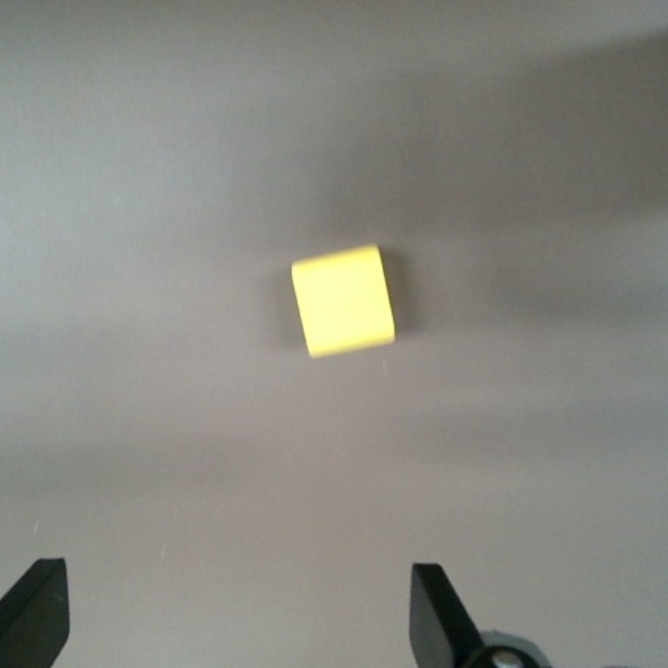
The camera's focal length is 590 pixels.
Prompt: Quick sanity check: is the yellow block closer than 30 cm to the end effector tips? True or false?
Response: True

